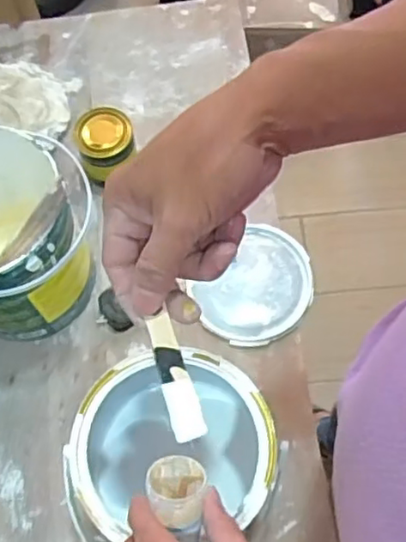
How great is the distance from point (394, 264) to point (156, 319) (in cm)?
119.3

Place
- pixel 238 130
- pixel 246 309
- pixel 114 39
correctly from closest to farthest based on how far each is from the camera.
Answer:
pixel 238 130, pixel 246 309, pixel 114 39

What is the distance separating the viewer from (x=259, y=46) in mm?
1460

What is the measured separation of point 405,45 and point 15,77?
700 mm

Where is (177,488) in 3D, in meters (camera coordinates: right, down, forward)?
(-0.018, 0.153, 0.439)

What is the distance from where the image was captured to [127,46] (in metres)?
0.934

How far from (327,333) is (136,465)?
0.852 metres

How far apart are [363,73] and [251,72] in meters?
0.060

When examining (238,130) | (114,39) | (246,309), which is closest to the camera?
(238,130)

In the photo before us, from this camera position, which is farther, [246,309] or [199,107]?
[246,309]

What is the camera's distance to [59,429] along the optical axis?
71.4cm

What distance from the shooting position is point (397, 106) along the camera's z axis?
35.7 centimetres

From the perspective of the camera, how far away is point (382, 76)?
0.345 metres

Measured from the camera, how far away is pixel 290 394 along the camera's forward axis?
725 mm

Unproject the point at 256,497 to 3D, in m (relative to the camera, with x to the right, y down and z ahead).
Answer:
(0.041, 0.175, 0.484)

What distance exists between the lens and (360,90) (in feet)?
1.140

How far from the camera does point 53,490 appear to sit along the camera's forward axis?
26.73 inches

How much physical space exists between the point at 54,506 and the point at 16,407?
0.402ft

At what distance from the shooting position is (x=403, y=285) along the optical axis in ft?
4.746

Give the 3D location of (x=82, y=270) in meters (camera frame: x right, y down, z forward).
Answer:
(-0.147, -0.001, 0.766)

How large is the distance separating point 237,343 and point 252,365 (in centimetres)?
3.2

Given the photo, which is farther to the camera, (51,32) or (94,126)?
(51,32)
